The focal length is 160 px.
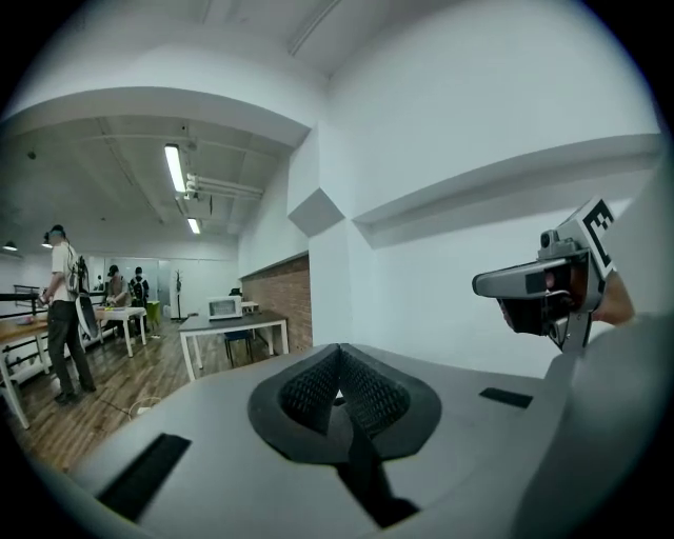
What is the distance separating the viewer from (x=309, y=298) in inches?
61.37

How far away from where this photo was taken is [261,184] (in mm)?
2791

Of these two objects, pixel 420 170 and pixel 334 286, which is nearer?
pixel 420 170

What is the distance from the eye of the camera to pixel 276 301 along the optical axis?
2320 mm

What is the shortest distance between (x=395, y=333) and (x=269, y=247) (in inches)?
77.07

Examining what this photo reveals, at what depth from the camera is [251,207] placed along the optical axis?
141.98 inches

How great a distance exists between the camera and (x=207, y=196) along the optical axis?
2504 millimetres

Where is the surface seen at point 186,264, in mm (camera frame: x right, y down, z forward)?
(-4805, -123, 4066)

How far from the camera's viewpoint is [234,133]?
61.29 inches

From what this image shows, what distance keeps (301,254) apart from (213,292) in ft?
16.359

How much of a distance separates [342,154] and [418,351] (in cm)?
119.4

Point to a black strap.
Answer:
[363, 480]

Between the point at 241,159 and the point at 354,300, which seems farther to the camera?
the point at 241,159

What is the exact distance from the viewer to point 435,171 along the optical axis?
48.2cm

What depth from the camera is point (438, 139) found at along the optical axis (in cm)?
45.3

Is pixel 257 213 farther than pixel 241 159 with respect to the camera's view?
Yes

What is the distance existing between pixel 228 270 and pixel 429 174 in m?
6.123

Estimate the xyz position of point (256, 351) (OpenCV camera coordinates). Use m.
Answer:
(-1.489, 1.558, 2.635)
